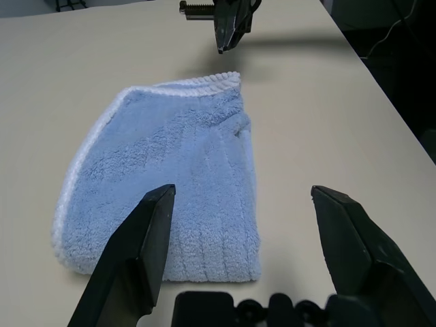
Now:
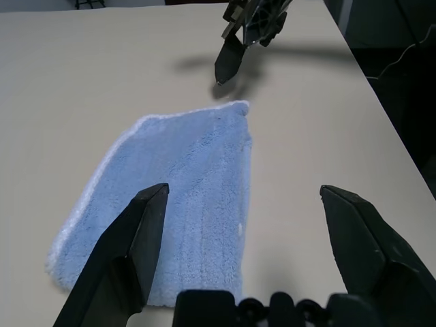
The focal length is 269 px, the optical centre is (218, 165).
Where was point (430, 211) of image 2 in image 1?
[394, 187]
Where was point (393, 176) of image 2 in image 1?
[360, 156]
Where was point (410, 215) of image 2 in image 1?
[374, 193]
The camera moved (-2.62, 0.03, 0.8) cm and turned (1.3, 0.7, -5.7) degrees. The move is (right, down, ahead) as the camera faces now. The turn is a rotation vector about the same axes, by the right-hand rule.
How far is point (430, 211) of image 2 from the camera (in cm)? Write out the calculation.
Match in image 1: (394, 187)
Lens distortion: small
With the camera's turn undone = (394, 187) rotated by (-1.3, -0.7, 5.7) degrees = (387, 210)
Parallax in x = 387 - 430 = -43 px
Pixels from centre = 387 - 218 = 169 px
Depth = (focal length * move right - pixels from centre * move ahead) / parallax = (269 * (-2.62) - 169 * 0.8) / (-43) = (-704.78 - 135.2) / (-43) = -839.98 / (-43) = 19.5 cm
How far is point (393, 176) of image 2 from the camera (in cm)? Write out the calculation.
Match in image 1: (360, 156)
Lens distortion: small
With the camera's turn undone = (360, 156) rotated by (-1.3, -0.7, 5.7) degrees = (356, 176)
Parallax in x = 356 - 393 = -37 px
Pixels from centre = 356 - 218 = 138 px
Depth = (focal length * move right - pixels from centre * move ahead) / parallax = (269 * (-2.62) - 138 * 0.8) / (-37) = (-704.78 - 110.4) / (-37) = -815.18 / (-37) = 22.0 cm
